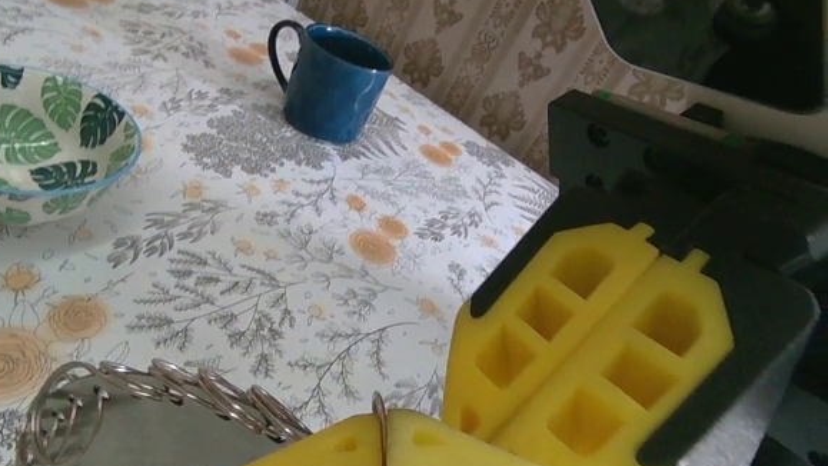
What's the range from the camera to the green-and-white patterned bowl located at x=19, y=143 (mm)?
347 mm or so.

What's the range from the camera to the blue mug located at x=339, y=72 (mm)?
491 mm or so.

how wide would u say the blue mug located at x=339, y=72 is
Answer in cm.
Probably around 11.8 cm.

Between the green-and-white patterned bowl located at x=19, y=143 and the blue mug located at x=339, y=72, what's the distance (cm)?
Straight line: 25.5 cm.

